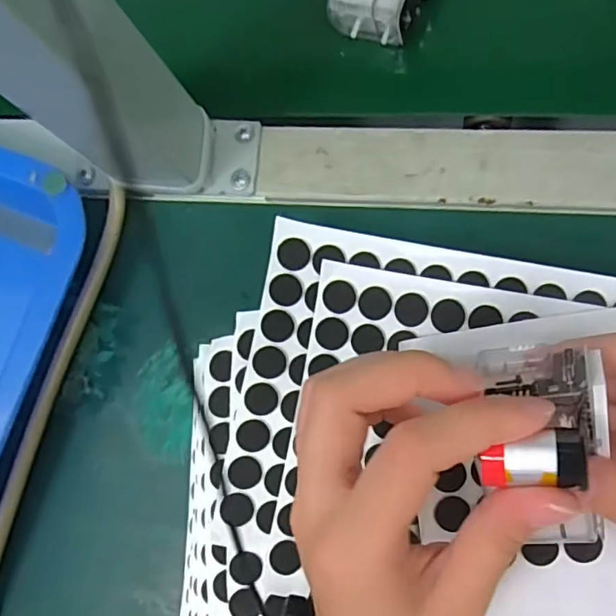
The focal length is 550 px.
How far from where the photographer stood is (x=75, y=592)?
28.9cm

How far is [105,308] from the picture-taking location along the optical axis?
0.312 m

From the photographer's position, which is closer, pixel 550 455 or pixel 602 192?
pixel 550 455

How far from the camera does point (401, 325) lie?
241mm

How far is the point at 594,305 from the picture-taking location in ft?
0.704

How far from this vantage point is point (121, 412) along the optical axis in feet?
0.980

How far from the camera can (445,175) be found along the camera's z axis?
275 mm

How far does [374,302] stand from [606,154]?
133 millimetres

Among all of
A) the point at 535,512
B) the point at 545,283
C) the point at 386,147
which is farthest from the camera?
the point at 386,147

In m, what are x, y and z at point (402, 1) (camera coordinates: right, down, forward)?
(0.048, -0.143, 0.282)

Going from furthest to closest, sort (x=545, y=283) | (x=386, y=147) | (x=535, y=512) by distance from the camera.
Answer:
(x=386, y=147) > (x=545, y=283) > (x=535, y=512)

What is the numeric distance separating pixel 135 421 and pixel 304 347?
0.104 m

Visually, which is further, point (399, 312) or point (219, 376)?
point (219, 376)

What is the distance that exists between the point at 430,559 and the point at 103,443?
0.668 feet

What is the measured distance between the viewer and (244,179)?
303mm

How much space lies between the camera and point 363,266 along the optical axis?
25.3 centimetres

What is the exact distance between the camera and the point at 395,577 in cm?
13.7

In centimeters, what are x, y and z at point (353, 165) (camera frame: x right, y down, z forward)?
(2.5, -7.0, 28.9)

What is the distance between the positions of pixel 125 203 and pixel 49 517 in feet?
0.550

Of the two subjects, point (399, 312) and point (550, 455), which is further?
point (399, 312)

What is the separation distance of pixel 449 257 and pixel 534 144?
0.250 feet

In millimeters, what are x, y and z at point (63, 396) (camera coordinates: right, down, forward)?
(-124, 49, 307)

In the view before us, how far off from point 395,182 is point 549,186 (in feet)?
0.245
